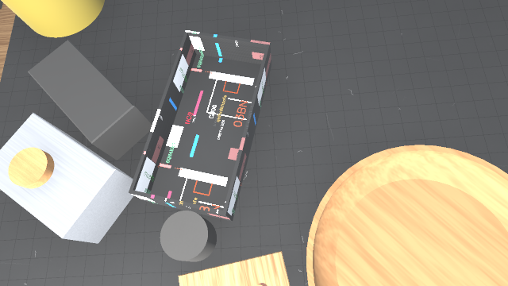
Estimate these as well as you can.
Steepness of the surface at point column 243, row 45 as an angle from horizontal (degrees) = 89
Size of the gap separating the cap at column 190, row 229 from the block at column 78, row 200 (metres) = 0.040
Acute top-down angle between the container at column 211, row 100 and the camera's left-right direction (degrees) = 77
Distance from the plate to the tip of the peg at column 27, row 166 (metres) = 0.007
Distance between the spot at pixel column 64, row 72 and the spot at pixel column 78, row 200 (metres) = 0.093
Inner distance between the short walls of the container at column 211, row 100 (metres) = 0.117
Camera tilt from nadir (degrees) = 20
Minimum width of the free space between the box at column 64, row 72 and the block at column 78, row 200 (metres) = 0.004
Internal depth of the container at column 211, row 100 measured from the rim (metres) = 0.026
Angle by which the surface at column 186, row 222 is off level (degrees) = 0
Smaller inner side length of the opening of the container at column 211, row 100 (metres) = 0.058
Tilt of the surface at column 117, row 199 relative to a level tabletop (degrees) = 90
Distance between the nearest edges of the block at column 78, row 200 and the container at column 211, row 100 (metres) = 0.007
